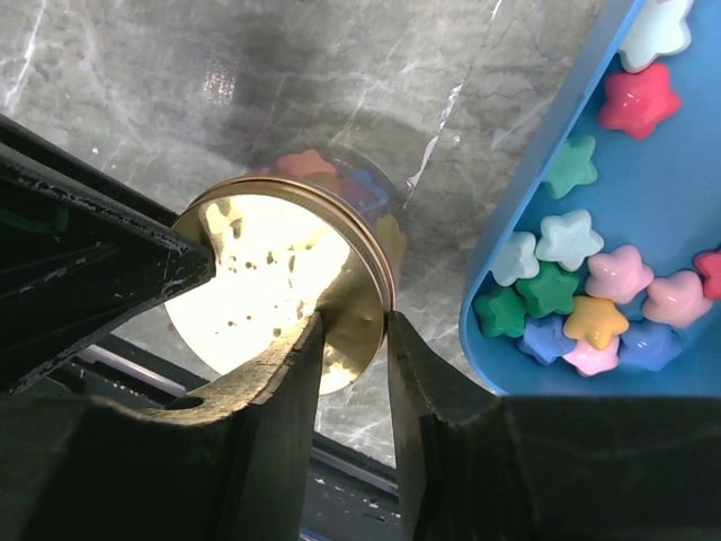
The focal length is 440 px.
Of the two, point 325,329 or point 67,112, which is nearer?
point 325,329

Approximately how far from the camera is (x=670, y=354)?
176 mm

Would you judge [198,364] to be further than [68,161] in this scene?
Yes

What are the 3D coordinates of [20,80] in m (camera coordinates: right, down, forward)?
(-0.165, -0.089, 0.208)

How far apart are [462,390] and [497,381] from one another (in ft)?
0.315

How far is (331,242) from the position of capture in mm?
135

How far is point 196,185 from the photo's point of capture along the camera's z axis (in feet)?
0.694

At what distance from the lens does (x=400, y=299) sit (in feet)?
0.705

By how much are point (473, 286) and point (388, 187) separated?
56 millimetres

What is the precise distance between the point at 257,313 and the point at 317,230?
0.136ft

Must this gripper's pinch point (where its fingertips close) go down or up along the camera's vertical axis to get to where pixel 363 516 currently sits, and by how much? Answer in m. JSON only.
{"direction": "down", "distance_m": 0.151}

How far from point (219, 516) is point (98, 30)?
0.211 metres

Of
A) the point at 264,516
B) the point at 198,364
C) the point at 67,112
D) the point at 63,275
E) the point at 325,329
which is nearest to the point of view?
the point at 264,516

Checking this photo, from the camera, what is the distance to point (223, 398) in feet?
0.253

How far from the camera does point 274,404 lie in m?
0.076

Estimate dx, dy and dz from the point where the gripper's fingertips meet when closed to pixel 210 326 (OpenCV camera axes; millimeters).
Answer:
(-53, 3, 13)

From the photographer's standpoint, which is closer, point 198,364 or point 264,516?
point 264,516

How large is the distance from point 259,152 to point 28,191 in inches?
4.36

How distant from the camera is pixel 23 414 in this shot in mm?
33

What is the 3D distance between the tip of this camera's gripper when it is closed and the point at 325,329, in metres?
0.010

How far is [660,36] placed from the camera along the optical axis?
0.430 feet

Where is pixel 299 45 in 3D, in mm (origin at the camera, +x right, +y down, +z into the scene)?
(-27, -87, 172)

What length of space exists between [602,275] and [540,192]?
0.040 meters

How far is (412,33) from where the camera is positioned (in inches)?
6.36

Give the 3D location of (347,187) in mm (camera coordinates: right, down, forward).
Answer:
(-7, -28, 154)

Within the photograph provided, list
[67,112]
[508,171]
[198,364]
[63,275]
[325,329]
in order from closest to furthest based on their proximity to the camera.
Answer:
[63,275] → [325,329] → [508,171] → [67,112] → [198,364]

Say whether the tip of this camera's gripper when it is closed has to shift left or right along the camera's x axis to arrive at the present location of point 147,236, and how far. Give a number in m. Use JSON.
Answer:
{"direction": "left", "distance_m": 0.057}
